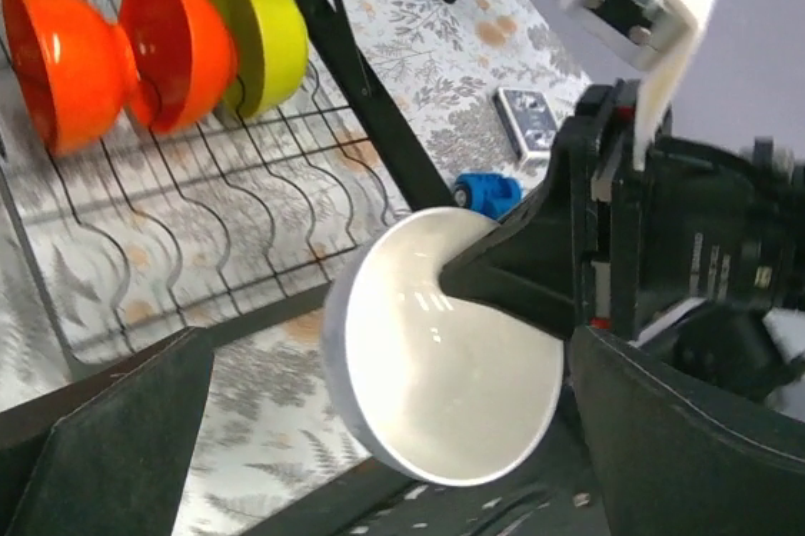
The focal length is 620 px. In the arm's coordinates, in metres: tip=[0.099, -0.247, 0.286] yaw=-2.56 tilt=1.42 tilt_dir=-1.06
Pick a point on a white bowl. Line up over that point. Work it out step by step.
White bowl: pixel (443, 373)
Where the gripper would land: (205, 502)
Gap right in the image ≈ 0.083 m
Gap up in the image ≈ 0.045 m
Image right, in the arm's axes = (cos(yaw), sin(yaw)) = (cos(-2.56), sin(-2.56)) = (-0.836, -0.549)
Image up, in the arm's axes = (-sin(yaw), cos(yaw)) = (0.549, -0.836)
Move = gap right × image right + gap up × image up = 0.083 × (-0.836, -0.549) + 0.045 × (0.549, -0.836) = (-0.045, -0.083) m
Goal = tip + move = (0.099, -0.247) + (-0.045, -0.083) = (0.054, -0.330) m
Distance to move = √((-0.045)² + (-0.083)²) = 0.094 m
Lined up to begin with (within 0.02 m)? 0.094 ≥ 0.02, so no
